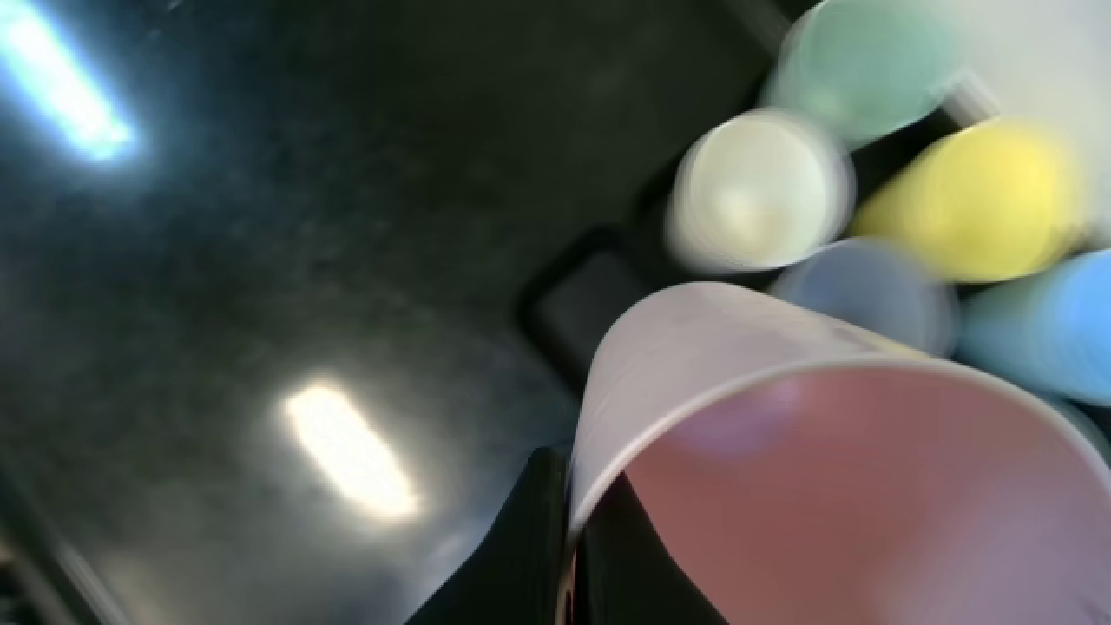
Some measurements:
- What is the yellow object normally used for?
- holding drinks
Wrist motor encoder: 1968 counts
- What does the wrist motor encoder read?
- The wrist motor encoder reads 1968 counts.
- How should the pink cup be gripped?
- gently, without squashing its thin wall
- how far apart the white cup at x=759, y=188 and the green cup at x=867, y=63
- ~7.9cm
- open gripper how much for the yellow cup at x=990, y=200?
- ~7.9cm
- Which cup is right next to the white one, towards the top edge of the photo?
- the pale green cup
